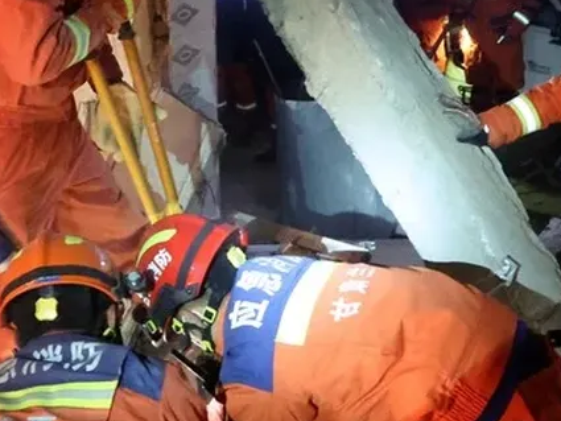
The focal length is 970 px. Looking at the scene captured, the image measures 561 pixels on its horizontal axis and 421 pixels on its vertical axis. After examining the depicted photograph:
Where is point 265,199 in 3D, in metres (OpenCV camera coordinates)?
(-0.11, -0.08, 6.67)

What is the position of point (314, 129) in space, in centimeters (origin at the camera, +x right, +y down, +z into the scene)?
(18, -46, 542)

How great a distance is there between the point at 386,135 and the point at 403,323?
1528 mm

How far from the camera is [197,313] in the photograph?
7.32ft

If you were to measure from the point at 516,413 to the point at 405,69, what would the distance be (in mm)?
1665

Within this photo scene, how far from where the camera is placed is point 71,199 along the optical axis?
146 inches

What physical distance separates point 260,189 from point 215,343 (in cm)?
458

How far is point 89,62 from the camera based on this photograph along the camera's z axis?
3411 millimetres

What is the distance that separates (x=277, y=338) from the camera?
2146 mm

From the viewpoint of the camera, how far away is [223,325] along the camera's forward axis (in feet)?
7.22

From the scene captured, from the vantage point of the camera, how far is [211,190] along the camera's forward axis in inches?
179

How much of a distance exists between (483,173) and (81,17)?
156 cm

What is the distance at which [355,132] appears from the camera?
364 centimetres

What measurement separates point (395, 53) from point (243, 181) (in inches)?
135

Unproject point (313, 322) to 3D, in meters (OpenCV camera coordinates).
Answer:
(0.07, 0.24, 2.14)

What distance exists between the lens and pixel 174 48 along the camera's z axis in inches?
169

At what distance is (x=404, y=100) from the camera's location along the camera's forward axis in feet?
11.5

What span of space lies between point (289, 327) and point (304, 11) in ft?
5.64
